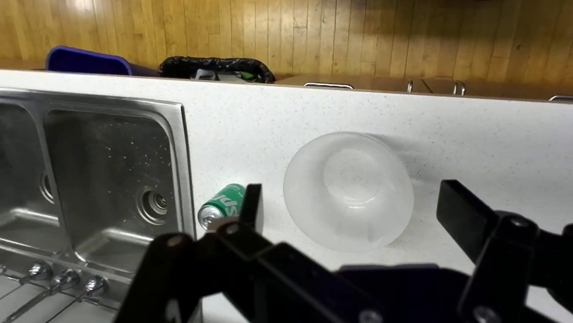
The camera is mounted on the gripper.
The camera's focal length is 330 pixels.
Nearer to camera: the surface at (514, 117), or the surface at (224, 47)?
the surface at (514, 117)

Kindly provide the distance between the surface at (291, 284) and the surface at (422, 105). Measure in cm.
approximately 49.6cm

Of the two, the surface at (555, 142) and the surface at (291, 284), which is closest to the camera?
the surface at (291, 284)

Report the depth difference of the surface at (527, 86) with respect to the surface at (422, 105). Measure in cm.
approximately 78.9cm

